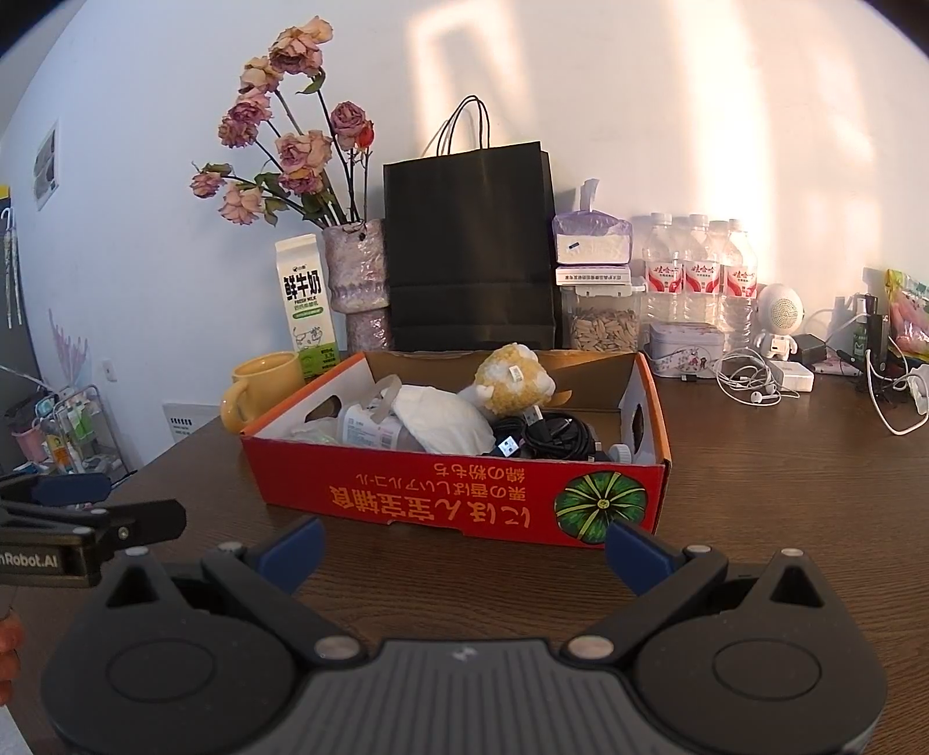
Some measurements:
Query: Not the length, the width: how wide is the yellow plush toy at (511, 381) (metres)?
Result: 0.060
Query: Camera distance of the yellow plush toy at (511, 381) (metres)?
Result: 0.334
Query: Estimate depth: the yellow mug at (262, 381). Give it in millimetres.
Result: 488
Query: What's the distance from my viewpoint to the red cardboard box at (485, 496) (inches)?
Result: 11.0
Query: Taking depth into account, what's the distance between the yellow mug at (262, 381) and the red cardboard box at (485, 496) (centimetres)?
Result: 34.8
